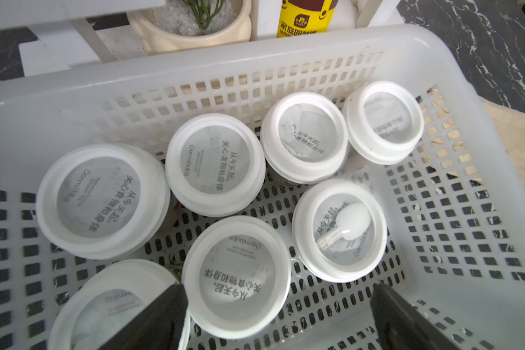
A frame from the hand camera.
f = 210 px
Operator: Gripper aimed at the small white spoon, within 2.6 centimeters? Reply YES or NO.
Robot: NO
Operator: If I want the fingers aimed exactly at the yellow bottle, how do I shift them without going forward? Round it.
Robot: 3 centimeters to the right and 13 centimeters up
Operator: Along the tool's pointing axis, how far past the tip is the small white spoon? Round it.
Robot: around 6 centimeters
Operator: how much distance between gripper fingers and the white slotted basket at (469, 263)
Round it.
Robot: around 20 centimeters
Operator: What's the forward offset of the yellow bottle from the fingertips along the tool axis? Round it.
Robot: around 19 centimeters
